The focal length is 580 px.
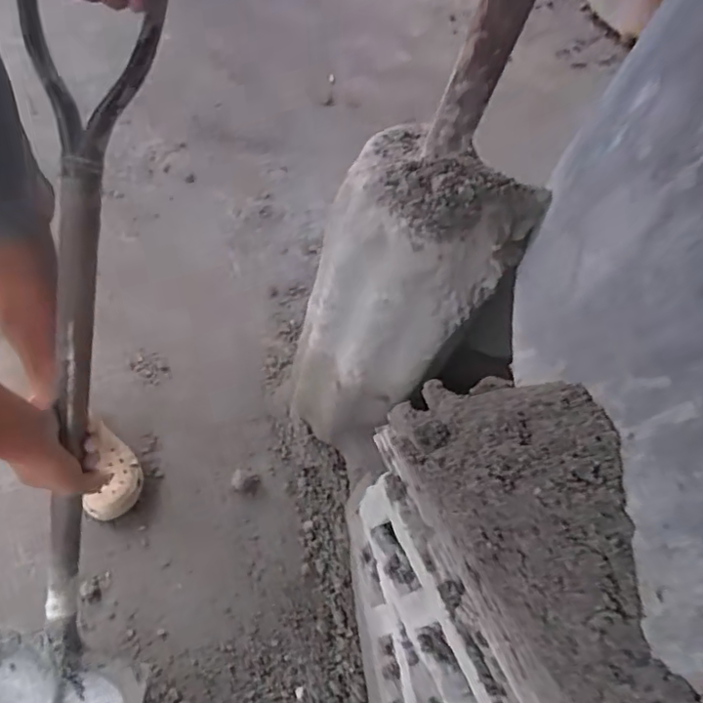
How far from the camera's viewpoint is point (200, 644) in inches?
32.94

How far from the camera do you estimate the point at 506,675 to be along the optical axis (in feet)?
1.602

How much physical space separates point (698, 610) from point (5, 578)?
35.68 inches

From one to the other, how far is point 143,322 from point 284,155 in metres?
0.629

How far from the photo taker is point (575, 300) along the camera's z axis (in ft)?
1.611

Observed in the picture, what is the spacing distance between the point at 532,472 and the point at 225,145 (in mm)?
1320

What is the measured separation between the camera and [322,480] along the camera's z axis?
0.998 m

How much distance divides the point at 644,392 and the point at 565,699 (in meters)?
0.232

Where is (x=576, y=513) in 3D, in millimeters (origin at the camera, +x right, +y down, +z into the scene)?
(154, 115, 424)

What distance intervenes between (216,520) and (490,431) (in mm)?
623

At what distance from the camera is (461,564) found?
50.9 cm

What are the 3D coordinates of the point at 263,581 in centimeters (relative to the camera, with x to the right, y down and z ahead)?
(-15.0, 38.4, 91.9)

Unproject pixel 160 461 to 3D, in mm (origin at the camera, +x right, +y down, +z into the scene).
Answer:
(-345, 198, 980)

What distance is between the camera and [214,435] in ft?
3.423

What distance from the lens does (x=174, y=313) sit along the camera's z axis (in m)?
1.177

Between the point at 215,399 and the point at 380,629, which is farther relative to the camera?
the point at 215,399

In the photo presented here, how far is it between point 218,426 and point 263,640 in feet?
1.270

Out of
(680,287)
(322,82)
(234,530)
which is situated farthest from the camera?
(322,82)

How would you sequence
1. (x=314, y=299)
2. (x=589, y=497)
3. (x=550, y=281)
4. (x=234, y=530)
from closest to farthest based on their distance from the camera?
(x=589, y=497) → (x=550, y=281) → (x=314, y=299) → (x=234, y=530)

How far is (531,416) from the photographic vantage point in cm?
46.7

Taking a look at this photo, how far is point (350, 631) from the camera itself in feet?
2.933

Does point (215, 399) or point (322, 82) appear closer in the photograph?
point (215, 399)

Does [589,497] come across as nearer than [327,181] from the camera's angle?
Yes
